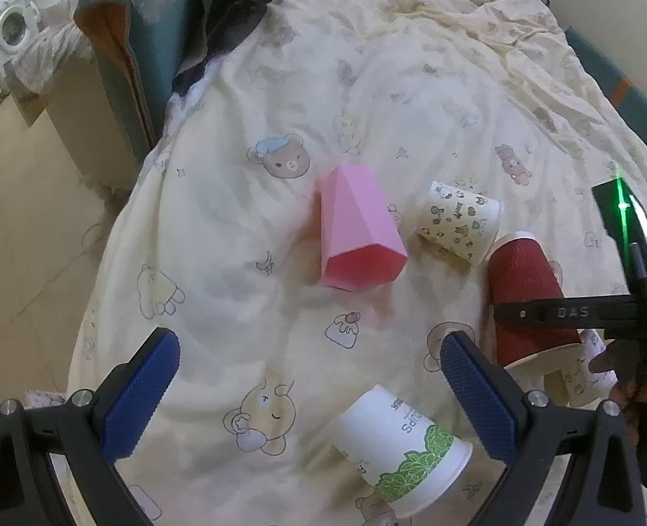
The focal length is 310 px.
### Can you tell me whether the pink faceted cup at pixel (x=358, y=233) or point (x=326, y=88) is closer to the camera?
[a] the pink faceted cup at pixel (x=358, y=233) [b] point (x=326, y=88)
a

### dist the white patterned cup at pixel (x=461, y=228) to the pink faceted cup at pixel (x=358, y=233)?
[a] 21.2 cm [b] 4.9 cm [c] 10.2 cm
c

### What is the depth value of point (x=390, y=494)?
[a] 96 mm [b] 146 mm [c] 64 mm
b

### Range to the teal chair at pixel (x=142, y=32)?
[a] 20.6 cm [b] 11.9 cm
a

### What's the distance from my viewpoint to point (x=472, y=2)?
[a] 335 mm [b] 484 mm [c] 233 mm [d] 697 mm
d

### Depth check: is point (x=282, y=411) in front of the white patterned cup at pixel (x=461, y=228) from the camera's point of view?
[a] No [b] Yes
b

